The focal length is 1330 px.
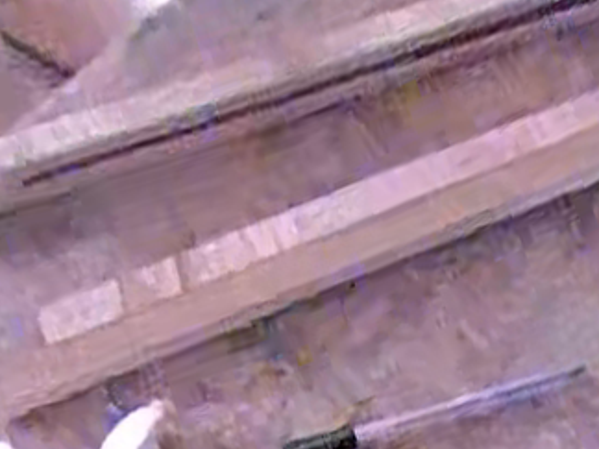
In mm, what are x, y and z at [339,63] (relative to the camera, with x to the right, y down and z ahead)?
(24, -96, 809)

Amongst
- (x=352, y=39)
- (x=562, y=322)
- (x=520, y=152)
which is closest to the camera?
(x=562, y=322)

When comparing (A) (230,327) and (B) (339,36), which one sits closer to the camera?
(A) (230,327)

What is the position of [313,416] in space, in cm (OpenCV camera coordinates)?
(0.7, 9.4, 65.2)

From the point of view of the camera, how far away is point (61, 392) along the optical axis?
685 mm

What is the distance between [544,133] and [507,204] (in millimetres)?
55

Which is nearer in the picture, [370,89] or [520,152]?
[520,152]

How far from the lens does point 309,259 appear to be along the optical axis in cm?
70.9

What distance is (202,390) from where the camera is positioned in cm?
68.3

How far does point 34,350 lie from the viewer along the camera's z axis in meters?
0.695

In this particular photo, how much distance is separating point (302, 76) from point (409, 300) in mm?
178

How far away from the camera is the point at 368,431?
0.648m

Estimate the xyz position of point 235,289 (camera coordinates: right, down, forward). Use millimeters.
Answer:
(-33, 34, 705)

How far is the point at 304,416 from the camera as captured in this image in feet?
2.139

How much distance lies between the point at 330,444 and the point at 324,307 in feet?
0.272

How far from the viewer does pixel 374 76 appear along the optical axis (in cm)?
81.6

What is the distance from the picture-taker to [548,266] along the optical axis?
2.259 ft

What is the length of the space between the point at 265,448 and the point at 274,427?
11 mm

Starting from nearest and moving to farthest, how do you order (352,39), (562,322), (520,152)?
(562,322) → (520,152) → (352,39)

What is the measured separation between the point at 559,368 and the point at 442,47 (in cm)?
24.9

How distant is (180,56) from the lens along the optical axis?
0.823 metres

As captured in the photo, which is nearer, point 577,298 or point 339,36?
point 577,298

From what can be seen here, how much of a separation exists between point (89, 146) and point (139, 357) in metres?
0.141
